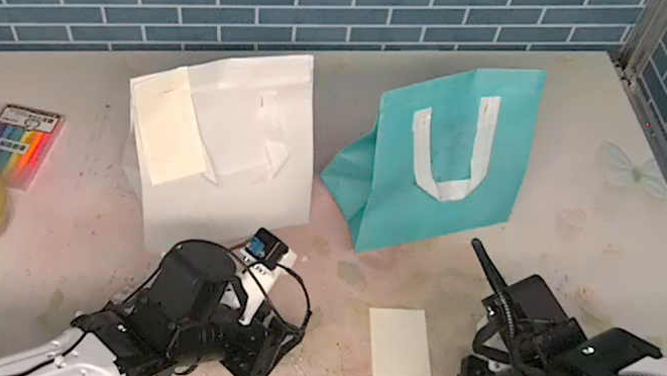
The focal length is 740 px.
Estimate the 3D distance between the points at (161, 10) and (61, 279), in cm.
45.8
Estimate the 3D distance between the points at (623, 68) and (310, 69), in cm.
66.4
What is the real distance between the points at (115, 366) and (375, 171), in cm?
40.5
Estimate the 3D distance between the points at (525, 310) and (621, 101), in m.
0.64
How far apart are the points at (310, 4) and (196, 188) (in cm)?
40.4
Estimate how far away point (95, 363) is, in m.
0.60
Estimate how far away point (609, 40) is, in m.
1.26
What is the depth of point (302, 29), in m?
1.24
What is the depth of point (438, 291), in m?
0.98
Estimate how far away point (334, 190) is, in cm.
104.0
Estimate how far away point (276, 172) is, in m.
0.96
